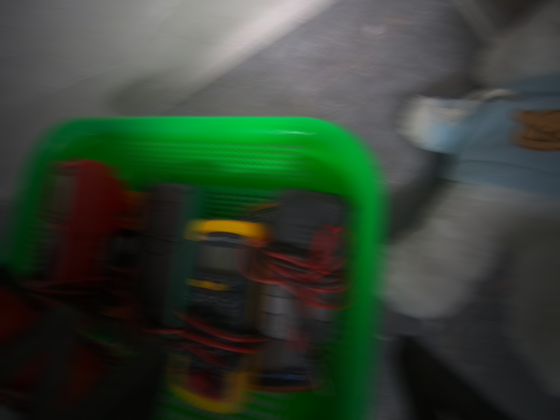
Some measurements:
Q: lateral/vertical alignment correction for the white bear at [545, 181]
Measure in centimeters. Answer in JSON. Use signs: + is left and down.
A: {"left_cm": -18.2, "down_cm": -3.0}
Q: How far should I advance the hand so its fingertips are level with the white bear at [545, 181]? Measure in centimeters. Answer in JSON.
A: {"estimate_cm": 9.7}
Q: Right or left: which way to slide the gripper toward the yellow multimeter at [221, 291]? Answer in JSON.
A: {"estimate": "left"}
